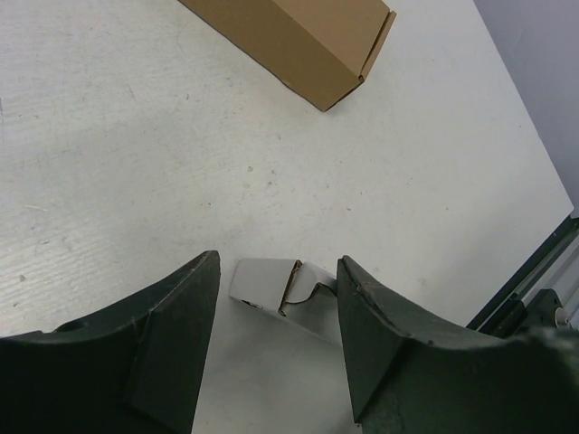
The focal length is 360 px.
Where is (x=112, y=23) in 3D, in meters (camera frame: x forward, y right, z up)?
(0.228, -0.113, 0.129)

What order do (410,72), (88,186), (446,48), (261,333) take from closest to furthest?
(88,186) → (261,333) → (410,72) → (446,48)

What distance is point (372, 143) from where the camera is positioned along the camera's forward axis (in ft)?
1.051

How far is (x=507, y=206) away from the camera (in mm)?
404

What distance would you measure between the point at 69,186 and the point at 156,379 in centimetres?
15.4

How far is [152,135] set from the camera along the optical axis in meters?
0.225

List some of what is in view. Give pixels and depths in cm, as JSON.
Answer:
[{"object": "brown box", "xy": [298, 41], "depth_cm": 24.6}, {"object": "paper box", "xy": [262, 282], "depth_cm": 18.4}]

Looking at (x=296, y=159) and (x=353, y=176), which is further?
(x=353, y=176)

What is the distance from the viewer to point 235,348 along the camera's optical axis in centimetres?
21.9

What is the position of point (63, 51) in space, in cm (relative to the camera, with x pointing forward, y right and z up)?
(21.0, -13.3, 10.1)

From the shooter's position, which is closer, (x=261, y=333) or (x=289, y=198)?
(x=261, y=333)

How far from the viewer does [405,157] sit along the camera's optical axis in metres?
0.338

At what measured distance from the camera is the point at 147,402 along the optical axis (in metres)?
0.078

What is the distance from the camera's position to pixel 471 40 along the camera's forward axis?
453 mm

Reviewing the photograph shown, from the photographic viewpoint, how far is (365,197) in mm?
301

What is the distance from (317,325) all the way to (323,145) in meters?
0.174

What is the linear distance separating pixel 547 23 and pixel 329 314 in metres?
0.563

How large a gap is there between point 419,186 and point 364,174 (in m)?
0.068
